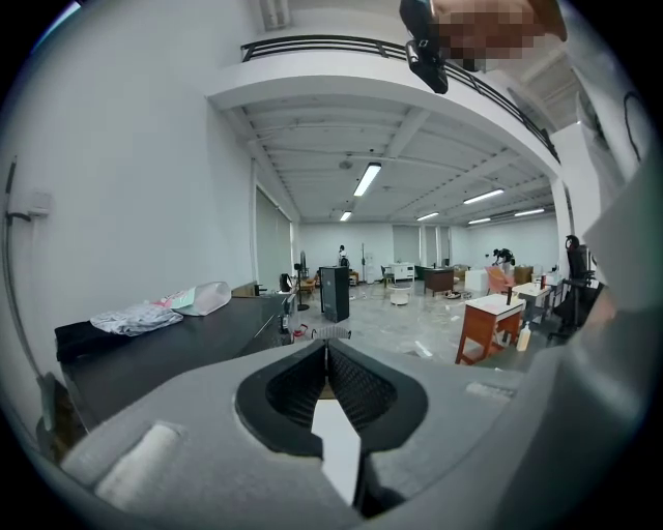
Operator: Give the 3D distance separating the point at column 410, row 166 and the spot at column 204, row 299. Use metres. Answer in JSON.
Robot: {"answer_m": 3.45}
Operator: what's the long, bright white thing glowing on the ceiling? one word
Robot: light
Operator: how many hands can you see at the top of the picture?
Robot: just one
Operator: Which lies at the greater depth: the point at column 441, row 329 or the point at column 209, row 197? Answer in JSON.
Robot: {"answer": "point at column 441, row 329"}
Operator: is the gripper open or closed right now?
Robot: partly open
